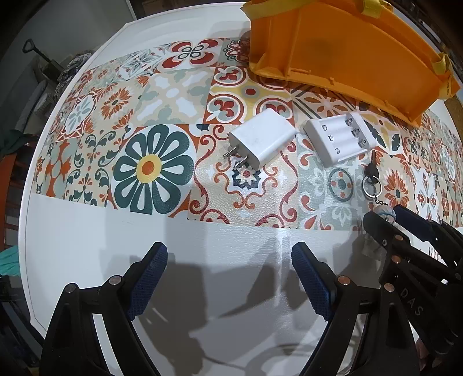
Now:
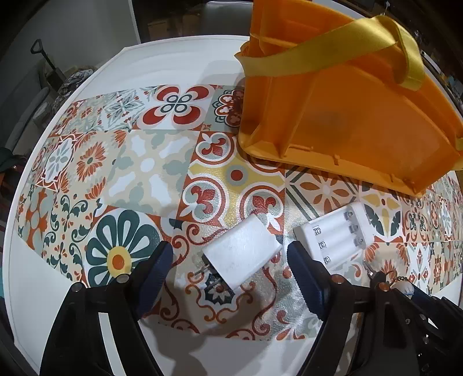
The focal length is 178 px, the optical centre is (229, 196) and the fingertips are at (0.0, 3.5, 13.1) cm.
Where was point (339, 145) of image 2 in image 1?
[332, 70]
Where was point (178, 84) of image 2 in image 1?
[189, 39]
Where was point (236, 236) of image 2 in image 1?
[257, 119]
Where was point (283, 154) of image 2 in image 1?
[286, 74]
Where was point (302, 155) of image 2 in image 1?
[302, 76]
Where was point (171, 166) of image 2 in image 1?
[194, 90]
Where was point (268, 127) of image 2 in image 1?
[272, 53]
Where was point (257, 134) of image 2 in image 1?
[264, 60]
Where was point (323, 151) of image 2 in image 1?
[319, 74]
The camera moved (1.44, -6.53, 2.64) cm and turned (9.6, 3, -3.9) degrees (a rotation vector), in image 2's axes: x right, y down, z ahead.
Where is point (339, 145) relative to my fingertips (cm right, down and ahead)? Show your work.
Same point in image 1: (332, 70)
Lens distortion: too large to triangulate
Estimated depth ~ 13.9 cm
Right of the camera ~ 10.3 cm
Down from the camera ~ -4.8 cm
From the fingertips = (right, down, depth) - fingertips = (10.3, -4.8, 13.9) - (0.0, 3.5, 13.1) = (10.3, -8.3, 0.8) cm
Would the fingertips close on that exact spot? no
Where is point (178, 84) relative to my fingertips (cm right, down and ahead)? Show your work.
Same point in image 1: (189, 39)
Lens distortion: significant, but it mostly cancels in the depth
Without the rotation = (189, 39) rotated by (-9.6, -3, 3.9) degrees = (193, 82)
Parallax in x = 193 - 178 = 15 px
Pixels from centre = 193 - 229 = -36 px
Depth = (focal length * move right - pixels from centre * move ahead) / parallax = (178 * 1.44 - (-36) * 2.64) / 15 = (256.32 - (-95.04)) / 15 = 351.36 / 15 = 23.4 cm
Right of the camera ~ -8.0 cm
Down from the camera ~ -18.0 cm
From the fingertips = (right, down, depth) - fingertips = (-8.0, -18.0, 23.4) - (0.0, 3.5, 13.1) = (-8.0, -21.5, 10.3) cm
Would the fingertips close on that exact spot? no
